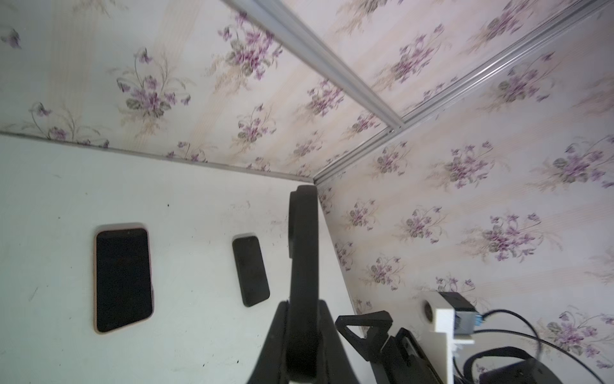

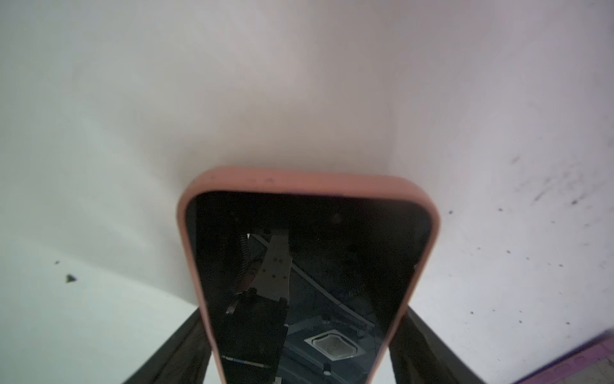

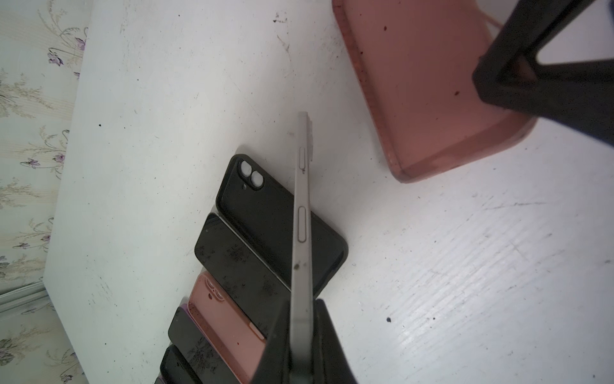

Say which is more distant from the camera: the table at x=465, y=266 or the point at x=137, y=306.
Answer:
point at x=137, y=306
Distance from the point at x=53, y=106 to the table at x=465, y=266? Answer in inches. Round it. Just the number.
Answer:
27
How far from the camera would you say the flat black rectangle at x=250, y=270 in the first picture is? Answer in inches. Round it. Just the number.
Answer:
21
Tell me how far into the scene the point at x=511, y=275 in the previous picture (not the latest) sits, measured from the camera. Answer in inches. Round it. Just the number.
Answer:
5
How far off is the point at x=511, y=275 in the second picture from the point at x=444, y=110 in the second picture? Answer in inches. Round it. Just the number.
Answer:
4
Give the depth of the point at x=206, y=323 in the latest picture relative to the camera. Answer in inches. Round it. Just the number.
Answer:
11
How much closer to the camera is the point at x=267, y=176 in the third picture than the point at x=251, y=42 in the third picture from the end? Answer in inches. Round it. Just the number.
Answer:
7
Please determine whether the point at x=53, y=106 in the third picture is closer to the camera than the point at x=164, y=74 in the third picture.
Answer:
no
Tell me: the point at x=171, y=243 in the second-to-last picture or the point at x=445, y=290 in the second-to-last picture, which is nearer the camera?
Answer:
point at x=171, y=243 in the second-to-last picture
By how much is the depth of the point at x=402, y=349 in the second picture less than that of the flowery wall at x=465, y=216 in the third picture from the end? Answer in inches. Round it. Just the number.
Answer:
23
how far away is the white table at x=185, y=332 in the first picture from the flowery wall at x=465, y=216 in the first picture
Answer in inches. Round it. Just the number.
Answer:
31
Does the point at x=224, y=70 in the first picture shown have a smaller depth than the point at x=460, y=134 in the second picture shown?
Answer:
no
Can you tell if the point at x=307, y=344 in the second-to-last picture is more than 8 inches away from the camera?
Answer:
no
